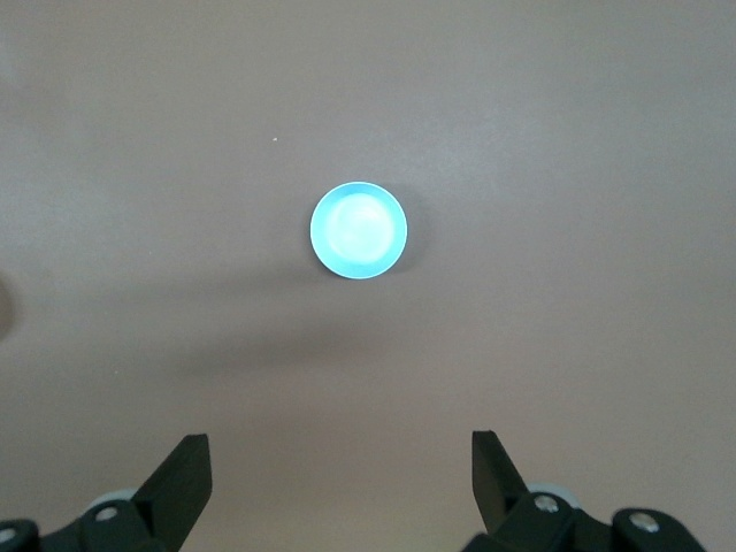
**Question:** Ignoring left-right and up-down, how far ahead of the fingers along the approach axis is the blue bowl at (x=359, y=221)?
[1] 93.0 centimeters
[2] 29.8 centimeters
[3] 63.7 centimeters
[4] 43.6 centimeters
**Answer:** [4]

